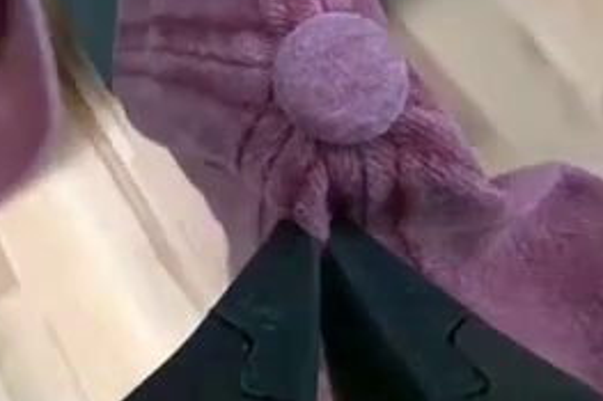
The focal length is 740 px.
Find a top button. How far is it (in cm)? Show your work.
Location: (342, 81)
Edge pixels: (293, 29), (390, 127)
Span in pixels = √((390 - 293)² + (127 - 29)²) = 138 px
True span ≈ 2.2 cm
Distance from the camera = focal length · true span / span in pixels = 740 · 2.2 / 138 = 11.8 cm
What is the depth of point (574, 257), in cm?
14.1
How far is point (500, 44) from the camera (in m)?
0.381
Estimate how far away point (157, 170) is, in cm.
43.1
